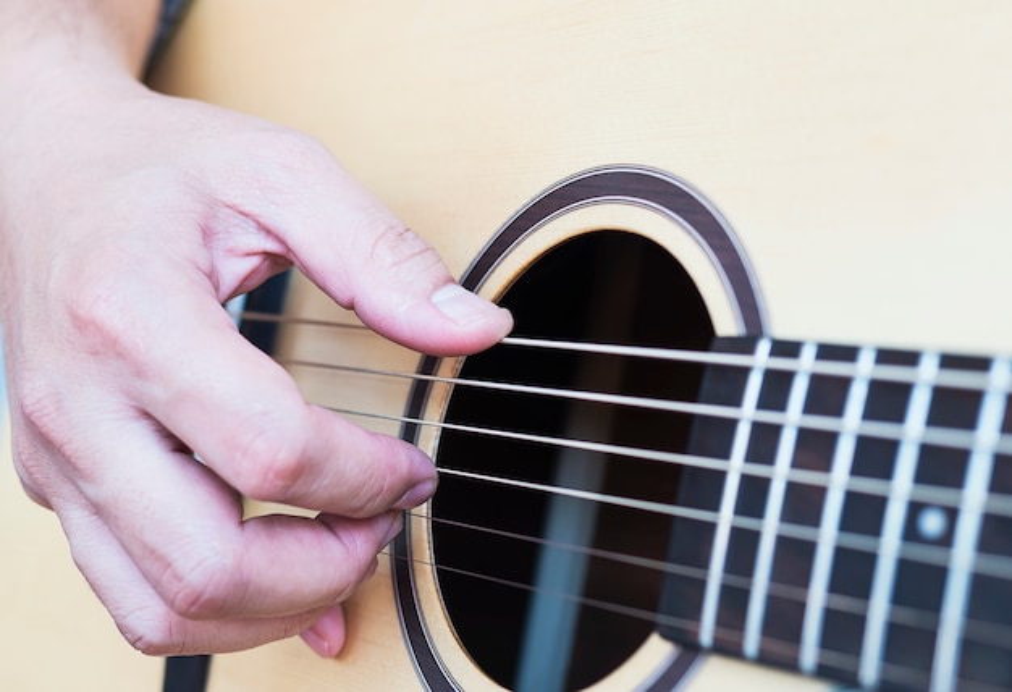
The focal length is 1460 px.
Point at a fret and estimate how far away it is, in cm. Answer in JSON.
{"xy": [894, 524], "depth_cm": 24.2}
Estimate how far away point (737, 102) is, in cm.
28.1
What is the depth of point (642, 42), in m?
0.300
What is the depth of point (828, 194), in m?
0.265
